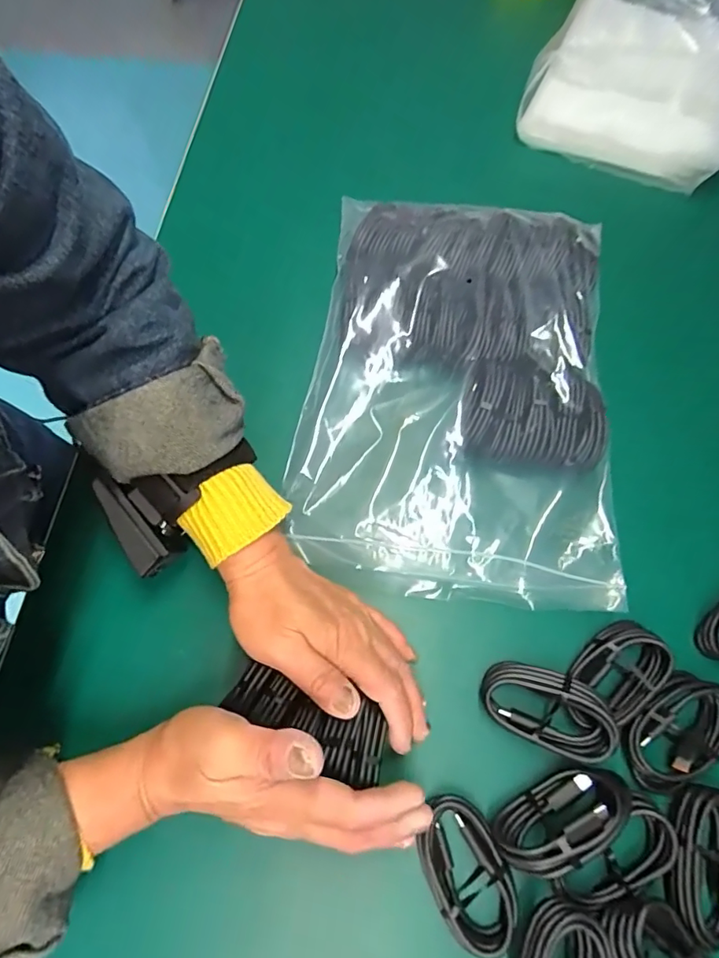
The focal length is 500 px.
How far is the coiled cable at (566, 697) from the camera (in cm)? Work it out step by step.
Edges: (482, 677), (619, 741)
True span ≈ 9.2 cm
Span in the image = √((619 − 482)² + (741 − 677)²) = 151 px
Distance = focal length × true span / span in the image = 500 × 9.2 / 151 = 30.5 cm
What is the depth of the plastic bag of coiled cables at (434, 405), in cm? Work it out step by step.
Edges: (452, 206), (452, 597)
True span ≈ 29.7 cm
Span in the image = 597 − 206 = 391 px
Distance = focal length × true span / span in the image = 500 × 29.7 / 391 = 38.0 cm
